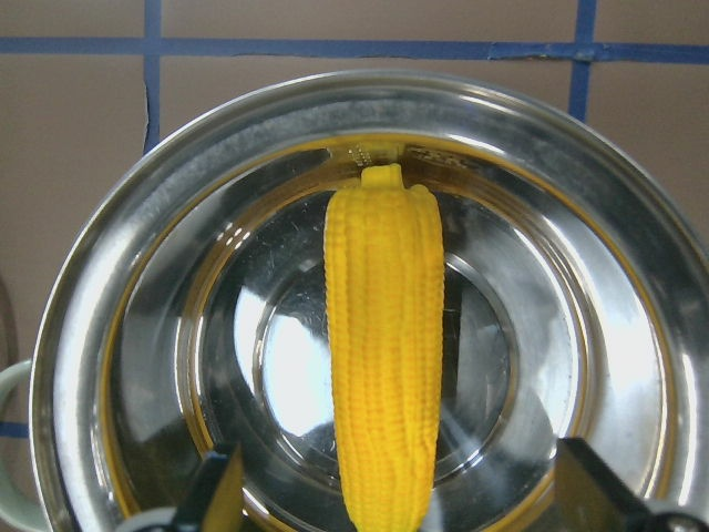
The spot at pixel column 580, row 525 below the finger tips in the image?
yes
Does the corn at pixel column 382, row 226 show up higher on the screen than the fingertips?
yes
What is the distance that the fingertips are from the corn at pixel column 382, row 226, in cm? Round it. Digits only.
8
